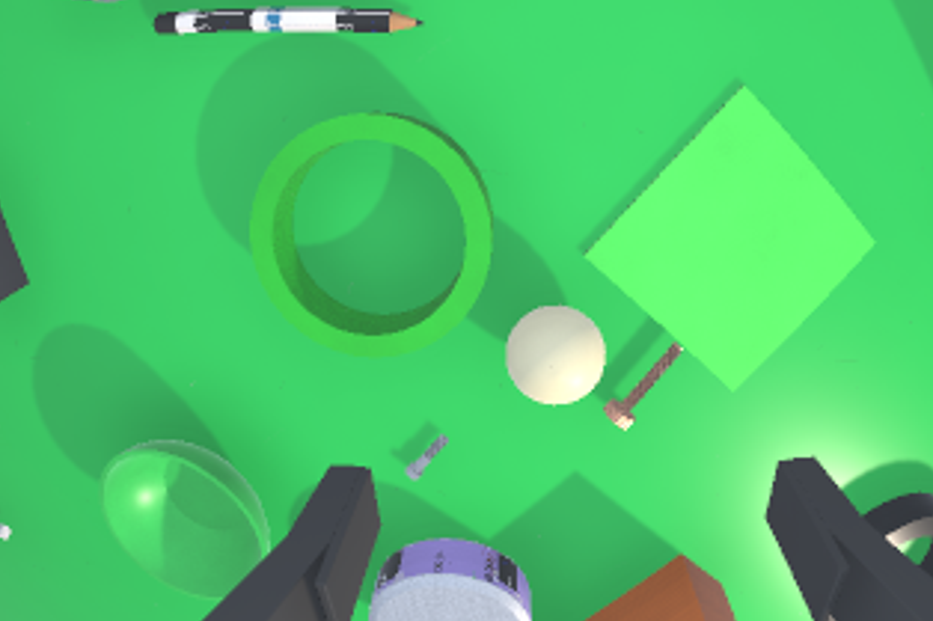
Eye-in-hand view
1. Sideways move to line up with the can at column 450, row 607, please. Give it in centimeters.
5.2 centimeters to the left
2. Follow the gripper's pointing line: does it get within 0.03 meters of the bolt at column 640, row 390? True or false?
False
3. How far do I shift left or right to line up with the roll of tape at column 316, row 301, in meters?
0.101 meters to the left
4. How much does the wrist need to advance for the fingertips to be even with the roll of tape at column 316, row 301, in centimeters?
About 10.4 centimeters
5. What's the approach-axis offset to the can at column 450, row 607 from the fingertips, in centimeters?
About 8.2 centimeters
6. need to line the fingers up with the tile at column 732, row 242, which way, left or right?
Right
